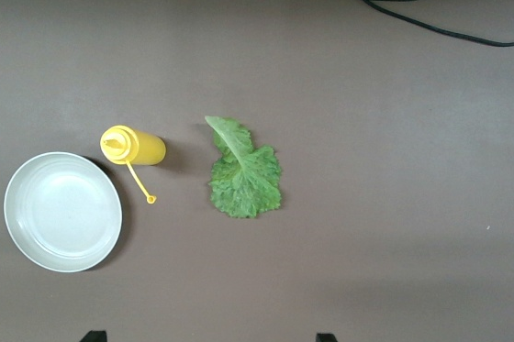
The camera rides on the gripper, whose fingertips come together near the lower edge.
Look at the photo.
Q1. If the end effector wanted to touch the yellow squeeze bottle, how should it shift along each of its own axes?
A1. 11.5 cm left, 10.7 cm up and 28.5 cm forward.

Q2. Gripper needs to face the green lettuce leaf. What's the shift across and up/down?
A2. 2.4 cm right and 7.5 cm up.

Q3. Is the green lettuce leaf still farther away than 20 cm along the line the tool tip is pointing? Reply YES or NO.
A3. YES.

